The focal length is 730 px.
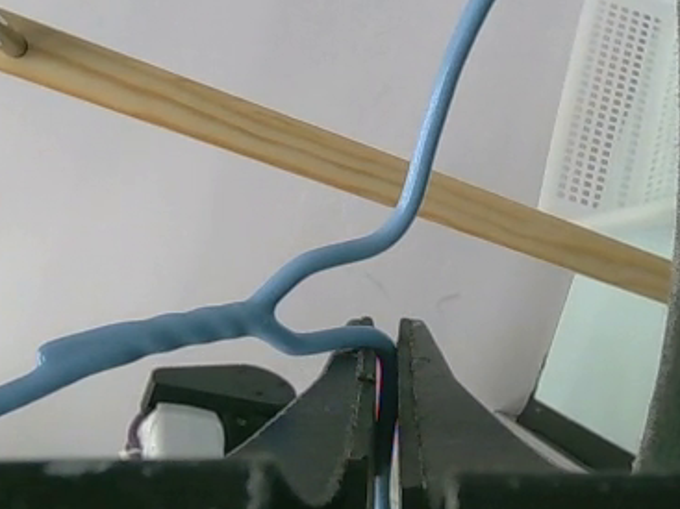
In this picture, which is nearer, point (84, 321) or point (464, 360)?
point (84, 321)

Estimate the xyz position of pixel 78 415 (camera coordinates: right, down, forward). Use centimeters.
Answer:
(-28.0, 17.4, 79.9)

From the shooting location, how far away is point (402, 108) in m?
0.867

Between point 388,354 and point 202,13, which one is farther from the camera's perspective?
point 202,13

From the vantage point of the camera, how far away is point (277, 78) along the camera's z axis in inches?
32.76

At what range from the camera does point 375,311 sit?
2.902 ft

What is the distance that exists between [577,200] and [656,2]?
0.853 ft

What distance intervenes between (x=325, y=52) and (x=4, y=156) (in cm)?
36.2

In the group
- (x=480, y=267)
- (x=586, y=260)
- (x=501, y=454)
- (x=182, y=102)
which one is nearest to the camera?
(x=501, y=454)

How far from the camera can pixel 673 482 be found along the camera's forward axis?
3.2cm

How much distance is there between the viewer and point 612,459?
2.341ft

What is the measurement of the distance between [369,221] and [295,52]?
0.213 m

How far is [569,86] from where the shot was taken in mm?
809

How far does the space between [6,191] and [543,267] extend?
63.3cm

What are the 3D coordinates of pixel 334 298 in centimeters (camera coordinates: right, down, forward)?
(-0.5, 5.3, 87.2)

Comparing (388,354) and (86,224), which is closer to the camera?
(388,354)

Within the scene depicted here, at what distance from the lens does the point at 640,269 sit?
36.4 centimetres

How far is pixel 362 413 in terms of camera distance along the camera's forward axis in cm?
9.7

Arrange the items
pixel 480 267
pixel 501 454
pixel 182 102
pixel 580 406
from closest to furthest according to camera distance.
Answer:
pixel 501 454
pixel 182 102
pixel 580 406
pixel 480 267

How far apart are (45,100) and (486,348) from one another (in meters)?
0.585

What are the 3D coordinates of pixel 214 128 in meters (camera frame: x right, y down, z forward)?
(-0.052, -0.053, 0.307)

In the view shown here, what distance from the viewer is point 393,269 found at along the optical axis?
0.885m

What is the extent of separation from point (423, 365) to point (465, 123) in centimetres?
80.8
